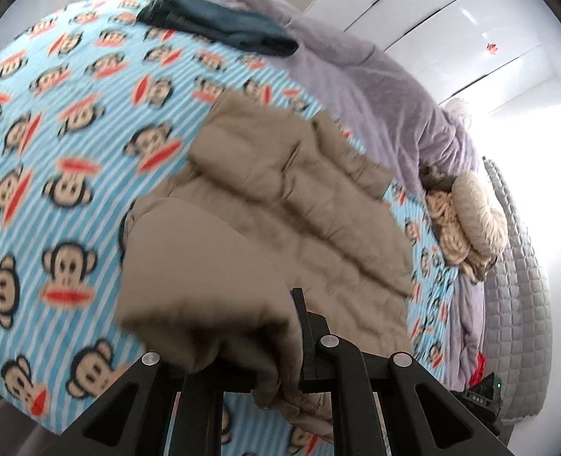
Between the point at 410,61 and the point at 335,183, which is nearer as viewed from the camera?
the point at 335,183

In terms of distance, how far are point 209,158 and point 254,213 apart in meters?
0.09

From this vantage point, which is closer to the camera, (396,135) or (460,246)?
(460,246)

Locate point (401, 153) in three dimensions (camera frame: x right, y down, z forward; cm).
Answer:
(45.6, -28.3, 77.5)

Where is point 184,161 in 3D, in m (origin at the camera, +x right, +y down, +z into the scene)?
(-0.132, -0.093, 0.297)

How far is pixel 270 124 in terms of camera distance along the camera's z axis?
345mm

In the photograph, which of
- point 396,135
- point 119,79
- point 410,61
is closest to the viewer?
point 119,79

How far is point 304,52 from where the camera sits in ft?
2.09

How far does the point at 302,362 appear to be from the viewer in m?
0.07

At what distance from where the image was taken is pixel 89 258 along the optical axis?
0.19 meters

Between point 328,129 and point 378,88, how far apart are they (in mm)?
586

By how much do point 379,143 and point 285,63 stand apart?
405mm

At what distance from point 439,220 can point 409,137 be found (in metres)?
0.34

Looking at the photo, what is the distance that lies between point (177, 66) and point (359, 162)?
16.66 inches

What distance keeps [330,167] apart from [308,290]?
223mm

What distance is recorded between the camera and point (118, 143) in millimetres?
245

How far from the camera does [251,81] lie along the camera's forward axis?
435 mm

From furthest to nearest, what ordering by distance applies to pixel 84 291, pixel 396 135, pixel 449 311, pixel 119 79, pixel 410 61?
pixel 410 61, pixel 396 135, pixel 449 311, pixel 119 79, pixel 84 291

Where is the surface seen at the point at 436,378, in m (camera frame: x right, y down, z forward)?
(0.472, 0.443, 0.478)

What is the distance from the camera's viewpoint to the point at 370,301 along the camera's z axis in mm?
381

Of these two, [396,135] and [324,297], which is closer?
[324,297]

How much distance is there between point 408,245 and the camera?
0.52 meters

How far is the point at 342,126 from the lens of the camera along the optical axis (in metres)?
0.59
